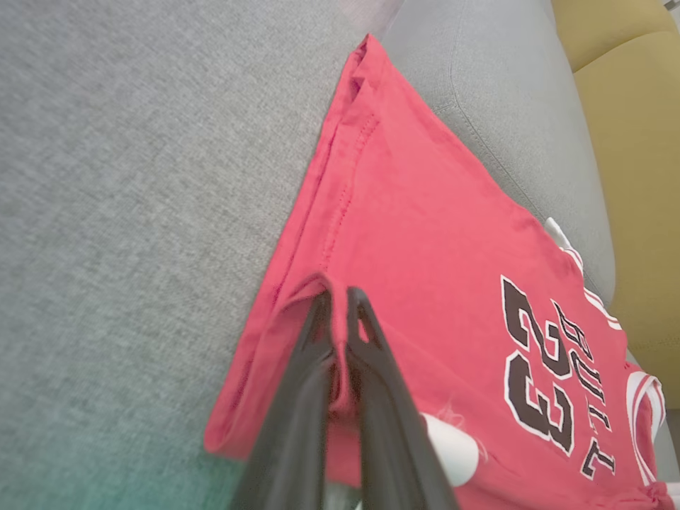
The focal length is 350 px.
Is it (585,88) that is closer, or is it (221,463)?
(221,463)

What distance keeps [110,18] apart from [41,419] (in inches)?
4.95

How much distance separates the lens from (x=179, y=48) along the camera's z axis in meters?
0.130

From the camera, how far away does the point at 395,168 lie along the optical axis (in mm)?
189

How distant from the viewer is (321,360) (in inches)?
3.00

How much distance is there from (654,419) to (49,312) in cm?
45.8

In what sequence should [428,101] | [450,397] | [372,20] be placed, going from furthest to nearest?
[372,20], [428,101], [450,397]

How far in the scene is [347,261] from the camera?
140 mm

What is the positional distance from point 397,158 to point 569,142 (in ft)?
1.882

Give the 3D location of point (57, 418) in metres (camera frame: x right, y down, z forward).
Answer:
(-0.064, 0.037, 0.074)

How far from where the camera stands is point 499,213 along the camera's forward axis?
269 mm

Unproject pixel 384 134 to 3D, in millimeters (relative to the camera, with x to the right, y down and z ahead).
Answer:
(25, -65, 192)

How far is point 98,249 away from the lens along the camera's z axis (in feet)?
0.297

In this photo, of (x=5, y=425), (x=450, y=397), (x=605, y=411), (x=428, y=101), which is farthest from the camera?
(x=428, y=101)

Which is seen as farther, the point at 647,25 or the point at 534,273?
the point at 647,25

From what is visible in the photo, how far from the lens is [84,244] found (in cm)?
8.9

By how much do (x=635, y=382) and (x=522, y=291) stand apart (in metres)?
0.218

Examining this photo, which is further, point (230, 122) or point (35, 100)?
point (230, 122)

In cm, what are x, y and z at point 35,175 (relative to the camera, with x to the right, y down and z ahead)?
(-7.8, -2.1, 8.7)

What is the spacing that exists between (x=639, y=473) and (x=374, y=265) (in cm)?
30.9

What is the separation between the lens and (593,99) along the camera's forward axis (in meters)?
1.101

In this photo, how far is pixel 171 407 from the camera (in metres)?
0.089

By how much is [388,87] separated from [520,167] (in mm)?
336
